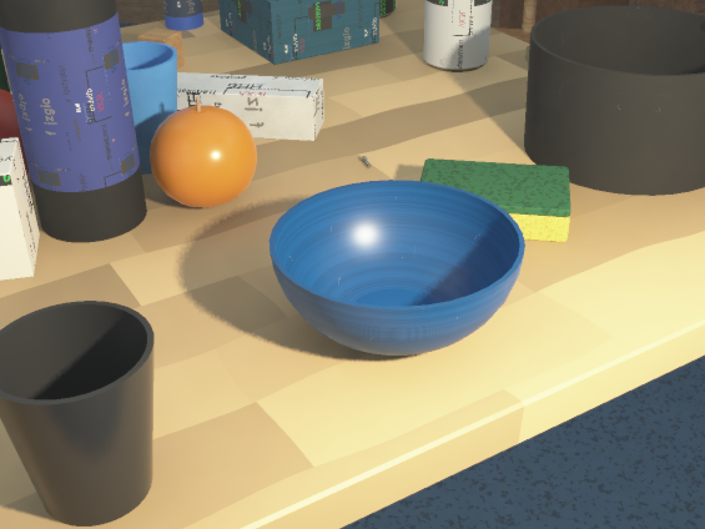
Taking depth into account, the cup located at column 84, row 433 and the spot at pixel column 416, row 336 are 7.0 in apart.
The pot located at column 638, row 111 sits 26.0 in from the camera.
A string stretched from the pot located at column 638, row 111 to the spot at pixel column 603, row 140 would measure 1.3 in.
